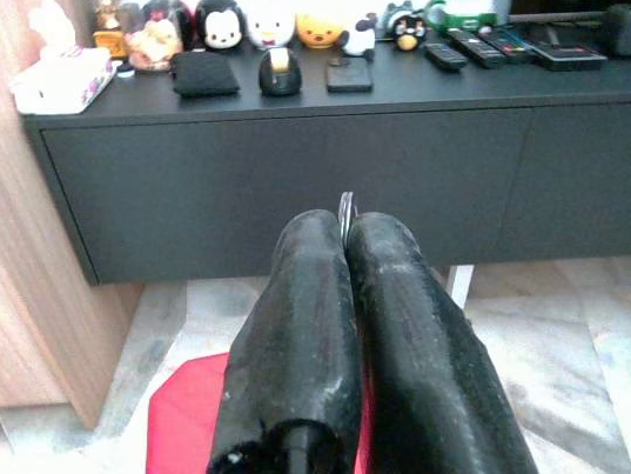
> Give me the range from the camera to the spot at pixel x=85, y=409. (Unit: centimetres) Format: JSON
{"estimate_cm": 88.0}
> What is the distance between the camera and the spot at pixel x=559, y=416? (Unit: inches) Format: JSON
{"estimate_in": 36.7}
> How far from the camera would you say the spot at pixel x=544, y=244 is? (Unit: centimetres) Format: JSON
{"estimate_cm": 92.2}
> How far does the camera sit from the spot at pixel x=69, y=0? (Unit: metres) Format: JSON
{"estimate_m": 0.875}
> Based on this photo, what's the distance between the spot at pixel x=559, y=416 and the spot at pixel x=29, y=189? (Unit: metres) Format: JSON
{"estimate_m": 1.031}
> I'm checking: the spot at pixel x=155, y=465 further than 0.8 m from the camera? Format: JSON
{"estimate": false}
